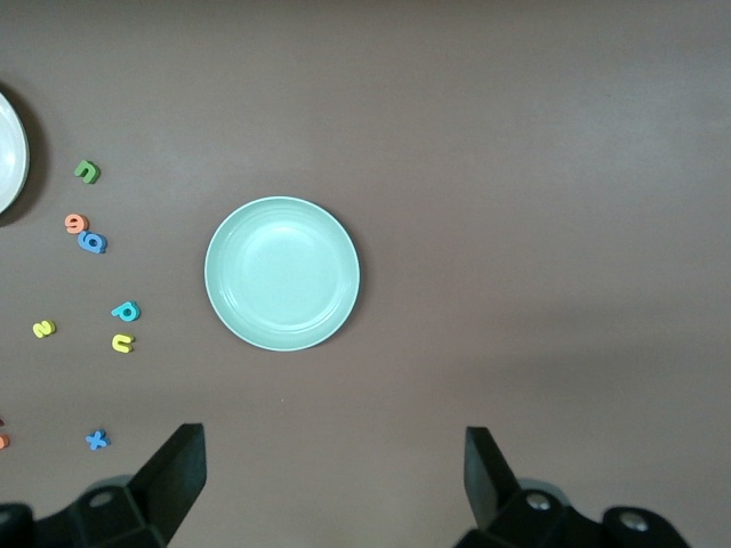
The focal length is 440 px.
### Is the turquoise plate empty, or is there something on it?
The turquoise plate is empty.

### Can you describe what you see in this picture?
A turquoise plate sits on a plain grey-brown surface, with small colourful letters and part of a white plate to its left and two black gripper fingers at the bottom.

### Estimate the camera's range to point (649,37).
53.8 cm

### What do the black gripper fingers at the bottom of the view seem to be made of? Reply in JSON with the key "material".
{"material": "plastic"}

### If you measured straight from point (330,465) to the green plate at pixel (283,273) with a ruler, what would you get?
28.0 cm

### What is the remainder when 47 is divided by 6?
The remainder is 5.

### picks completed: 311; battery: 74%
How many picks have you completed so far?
311 picks

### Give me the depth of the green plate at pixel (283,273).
58.2 cm

